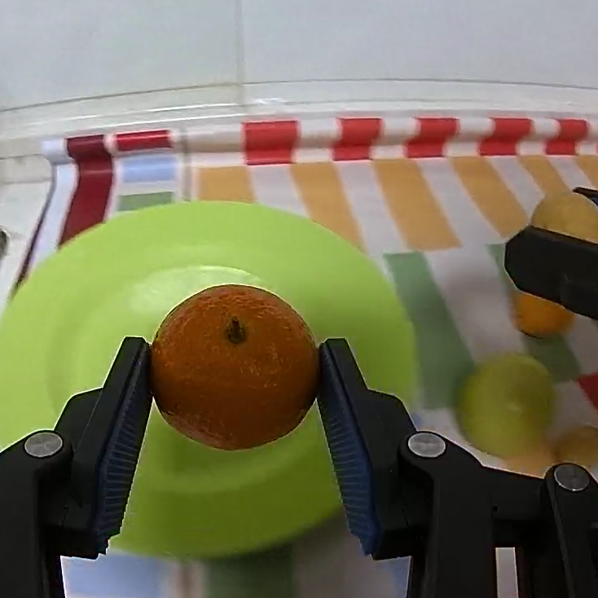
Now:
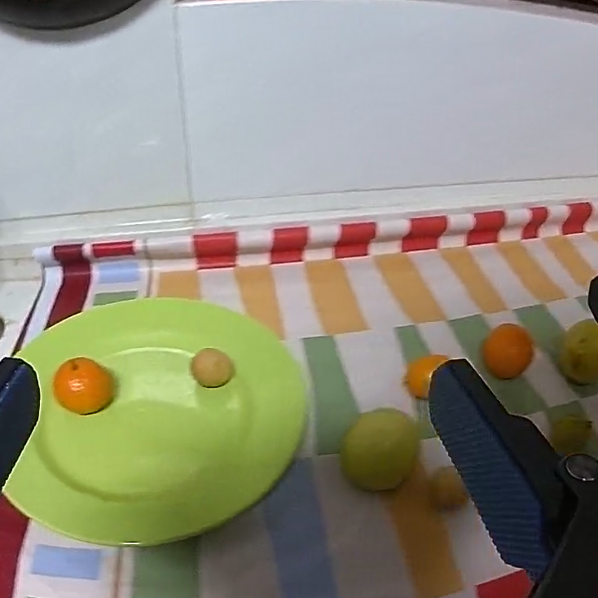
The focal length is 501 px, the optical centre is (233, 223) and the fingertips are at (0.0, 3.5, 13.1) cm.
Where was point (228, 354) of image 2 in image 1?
[294, 274]
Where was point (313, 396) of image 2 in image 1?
[410, 329]
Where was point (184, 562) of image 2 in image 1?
[272, 567]
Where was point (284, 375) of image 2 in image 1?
[370, 300]
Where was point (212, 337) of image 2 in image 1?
[272, 251]
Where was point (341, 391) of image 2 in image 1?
[443, 324]
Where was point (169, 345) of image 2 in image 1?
[219, 262]
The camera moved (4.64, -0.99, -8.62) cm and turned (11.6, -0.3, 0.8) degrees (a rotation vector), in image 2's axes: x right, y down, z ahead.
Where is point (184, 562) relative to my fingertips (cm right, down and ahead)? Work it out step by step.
Match in image 1: (272, 567)
Lens distortion: noticeable, but triangulation still works here
With the camera's turn undone = (272, 567) rotated by (-11.6, 0.3, -0.8) degrees = (289, 743)
Shift in y = 743 - 562 = 181 px
Pixels from centre = 743 - 223 = 520 px
Depth = (focal length * move down - pixels from centre * move ahead) / shift = (501 * (-0.99) - 520 * (-8.62)) / 181 = (-495.99 - (-4482.4)) / 181 = 3986.41 / 181 = 22.0 cm
Right of the camera ≈ -2.6 cm
Down from the camera ≈ 17.9 cm
From the fingertips = (right, down, depth) - fingertips = (-2.6, 17.9, 22.0) - (0.0, 3.5, 13.1) = (-2.6, 14.4, 8.9) cm
Is that point where the fingertips would close? no
